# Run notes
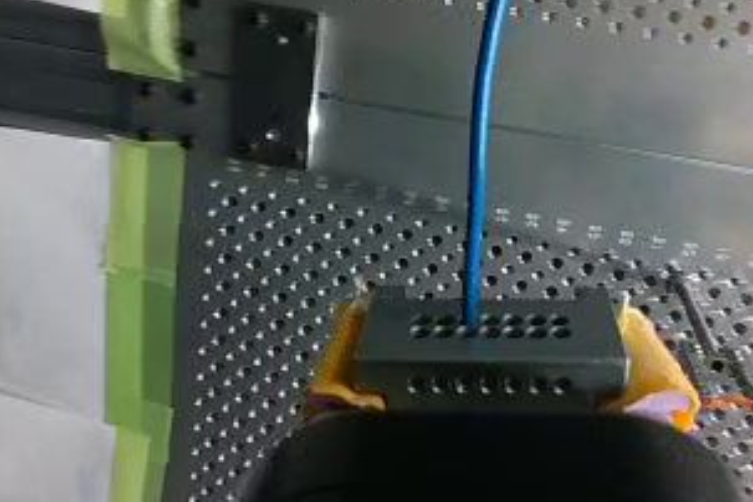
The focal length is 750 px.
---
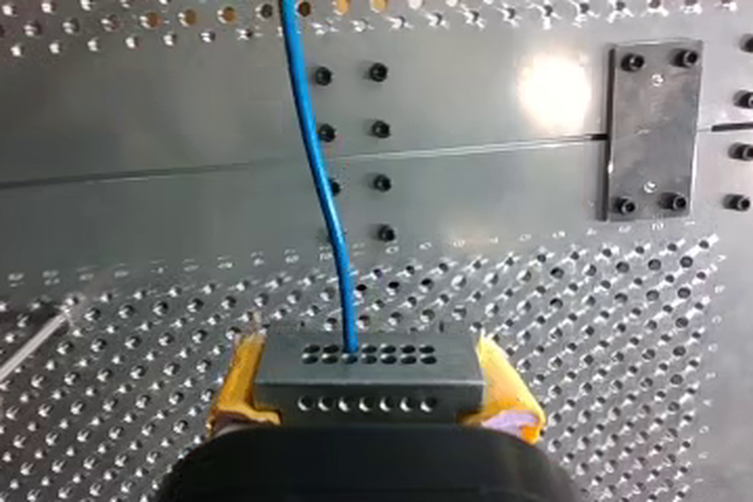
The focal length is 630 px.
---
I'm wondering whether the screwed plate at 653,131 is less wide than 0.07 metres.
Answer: yes
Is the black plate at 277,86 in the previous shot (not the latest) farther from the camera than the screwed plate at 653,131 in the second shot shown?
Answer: yes
